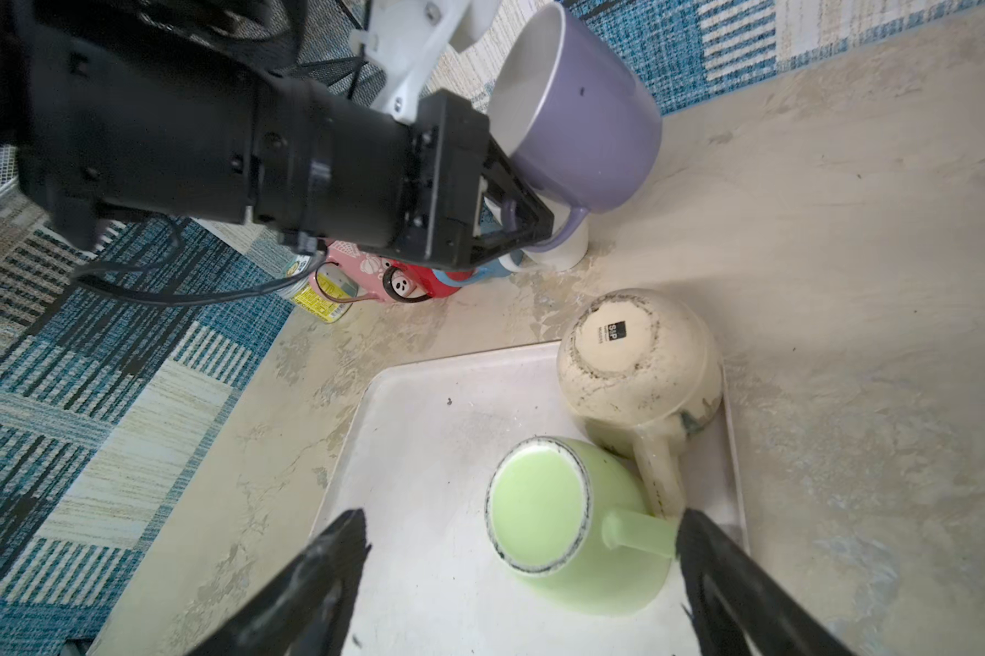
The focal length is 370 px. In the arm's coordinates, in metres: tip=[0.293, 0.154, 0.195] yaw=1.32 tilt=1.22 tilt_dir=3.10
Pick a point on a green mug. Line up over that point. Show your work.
Green mug: pixel (574, 532)
Spot straight below the gripper: (647, 591)
Offset right in the image ≈ -0.013 m
Offset up in the image ≈ 0.016 m
Image right, in the arm's axes = (cos(yaw), sin(yaw)) = (cos(1.32), sin(1.32)) = (0.248, 0.969)
Image up, in the arm's axes = (-sin(yaw), cos(yaw)) = (-0.969, 0.248)
Move = offset right * image right + offset up * image up = -0.013 * (0.248, 0.969) + 0.016 * (-0.969, 0.248) = (-0.019, -0.009) m
Goal = tip + move = (0.293, 0.154) + (-0.019, -0.009) = (0.274, 0.145) m
Distance to move = sqrt((-0.019)^2 + (-0.009)^2) = 0.021 m
Lined up to begin with (within 0.02 m)? 0.021 >= 0.02, so no
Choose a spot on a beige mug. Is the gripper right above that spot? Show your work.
Beige mug: pixel (640, 367)
Spot straight below the gripper: (647, 591)
Offset right in the image ≈ 0.027 m
Offset up in the image ≈ 0.088 m
Image right, in the arm's axes = (cos(yaw), sin(yaw)) = (cos(1.32), sin(1.32)) = (0.248, 0.969)
Image up, in the arm's axes = (-sin(yaw), cos(yaw)) = (-0.969, 0.248)
Move = offset right * image right + offset up * image up = 0.027 * (0.248, 0.969) + 0.088 * (-0.969, 0.248) = (-0.079, 0.048) m
Goal = tip + move = (0.293, 0.154) + (-0.079, 0.048) = (0.214, 0.202) m
Distance to move = sqrt((-0.079)^2 + 0.048^2) = 0.092 m
Lined up (within 0.02 m)? 0.092 >= 0.02, so no
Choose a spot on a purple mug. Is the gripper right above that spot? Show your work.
Purple mug: pixel (574, 115)
Spot straight below the gripper: (647, 591)
Offset right in the image ≈ 0.037 m (measured parallel to the ground, though from here the point appears left of the landing spot)
Offset up in the image ≈ 0.180 m
Image right, in the arm's axes = (cos(yaw), sin(yaw)) = (cos(1.32), sin(1.32)) = (0.248, 0.969)
Image up, in the arm's axes = (-sin(yaw), cos(yaw)) = (-0.969, 0.248)
Move = offset right * image right + offset up * image up = 0.037 * (0.248, 0.969) + 0.180 * (-0.969, 0.248) = (-0.165, 0.080) m
Goal = tip + move = (0.293, 0.154) + (-0.165, 0.080) = (0.128, 0.234) m
Distance to move = sqrt((-0.165)^2 + 0.080^2) = 0.183 m
Lined up (within 0.02 m)? 0.183 >= 0.02, so no
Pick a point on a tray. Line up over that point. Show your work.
Tray: pixel (446, 413)
Spot straight below the gripper: (647, 591)
Offset right in the image ≈ -0.180 m
Offset up in the image ≈ 0.154 m
Image right, in the arm's axes = (cos(yaw), sin(yaw)) = (cos(1.32), sin(1.32)) = (0.248, 0.969)
Image up, in the arm's axes = (-sin(yaw), cos(yaw)) = (-0.969, 0.248)
Move = offset right * image right + offset up * image up = -0.180 * (0.248, 0.969) + 0.154 * (-0.969, 0.248) = (-0.194, -0.136) m
Goal = tip + move = (0.293, 0.154) + (-0.194, -0.136) = (0.099, 0.018) m
Distance to move = sqrt((-0.194)^2 + (-0.136)^2) = 0.237 m
Lined up to begin with (within 0.02 m)? 0.237 >= 0.02, so no
